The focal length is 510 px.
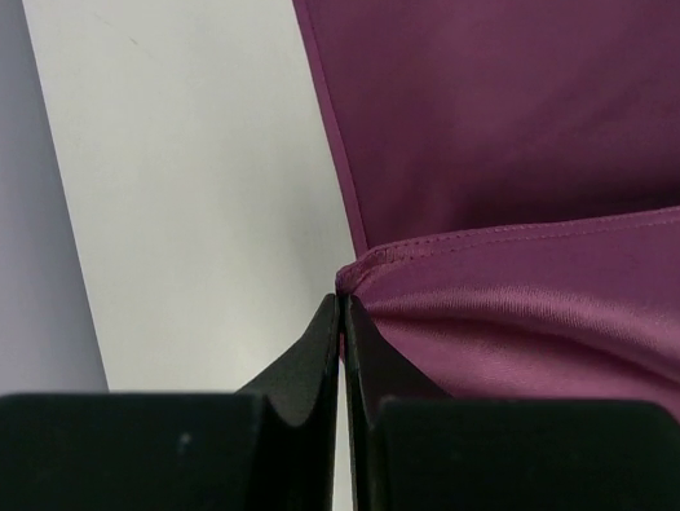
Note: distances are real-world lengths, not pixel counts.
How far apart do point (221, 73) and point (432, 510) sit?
304mm

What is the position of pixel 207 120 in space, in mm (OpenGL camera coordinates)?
(-80, 81, -305)

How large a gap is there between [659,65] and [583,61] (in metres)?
0.027

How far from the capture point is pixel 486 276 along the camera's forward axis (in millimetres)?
177

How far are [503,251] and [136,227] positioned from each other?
0.798 feet

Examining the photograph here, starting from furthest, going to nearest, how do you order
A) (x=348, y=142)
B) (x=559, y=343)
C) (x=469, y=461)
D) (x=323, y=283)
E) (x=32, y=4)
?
(x=32, y=4) > (x=323, y=283) > (x=348, y=142) > (x=559, y=343) > (x=469, y=461)

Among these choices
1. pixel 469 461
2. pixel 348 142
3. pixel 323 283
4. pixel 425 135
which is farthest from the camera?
pixel 323 283

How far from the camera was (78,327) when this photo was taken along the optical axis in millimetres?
375

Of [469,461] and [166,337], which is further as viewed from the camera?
[166,337]

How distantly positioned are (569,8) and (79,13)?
0.289 m

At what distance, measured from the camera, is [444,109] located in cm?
22.5

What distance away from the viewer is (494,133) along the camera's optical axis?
0.215m

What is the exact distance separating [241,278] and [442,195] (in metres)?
0.143

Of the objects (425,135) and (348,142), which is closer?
(425,135)

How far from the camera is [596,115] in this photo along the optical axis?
0.198 metres

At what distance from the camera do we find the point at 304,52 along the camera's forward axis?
0.282m

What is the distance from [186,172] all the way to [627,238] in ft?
0.802

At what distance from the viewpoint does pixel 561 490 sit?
31 mm

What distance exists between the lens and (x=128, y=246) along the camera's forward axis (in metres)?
0.336

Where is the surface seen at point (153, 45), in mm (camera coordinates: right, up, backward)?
(-114, 128, -308)

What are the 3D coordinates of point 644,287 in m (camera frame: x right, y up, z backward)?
(0.108, -0.012, -0.177)

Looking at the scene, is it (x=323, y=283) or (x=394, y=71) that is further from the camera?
(x=323, y=283)

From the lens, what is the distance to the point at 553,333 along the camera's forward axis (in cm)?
18.2
